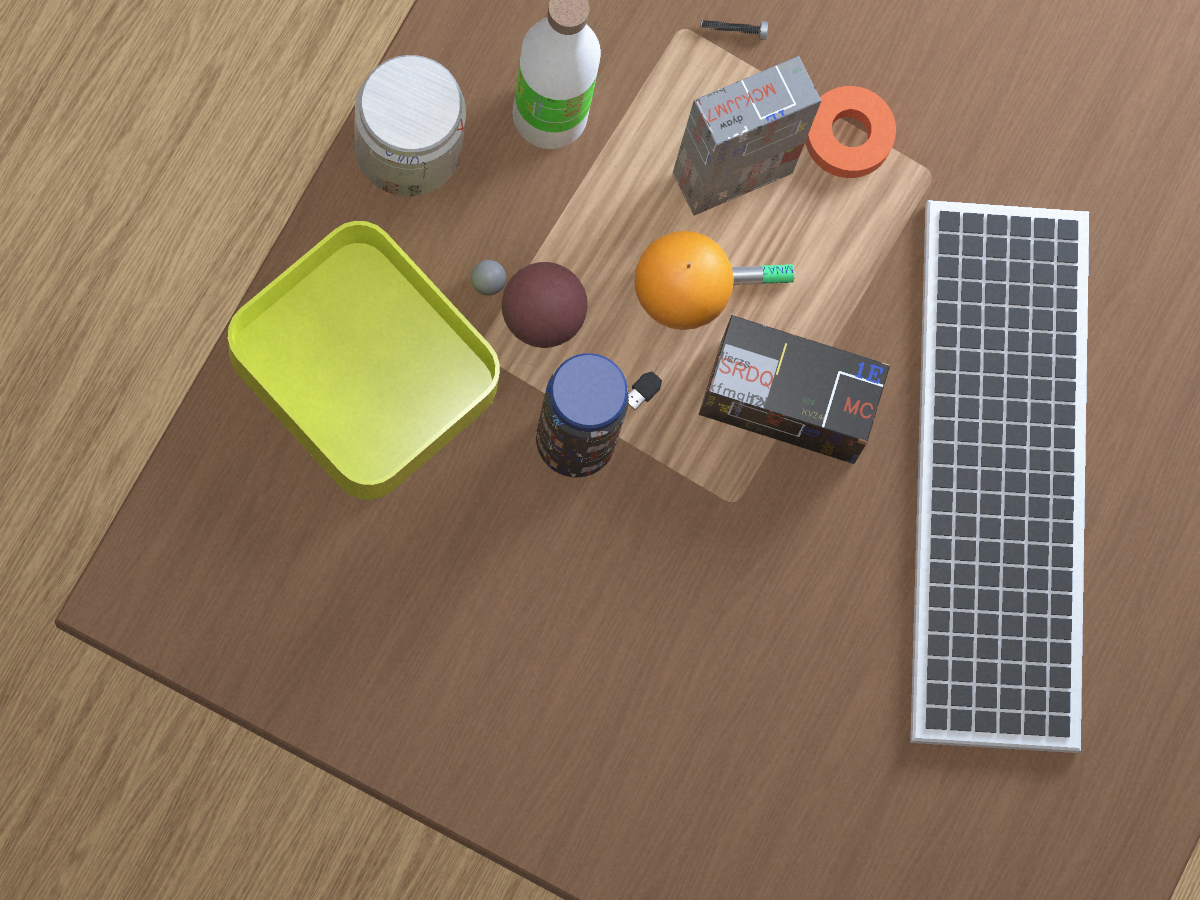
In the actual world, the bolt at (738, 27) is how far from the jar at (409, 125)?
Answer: 0.3 m
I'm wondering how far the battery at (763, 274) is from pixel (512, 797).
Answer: 0.5 m
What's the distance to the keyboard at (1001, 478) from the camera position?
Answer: 2.7 m
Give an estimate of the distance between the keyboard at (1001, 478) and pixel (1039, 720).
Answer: 0.2 m
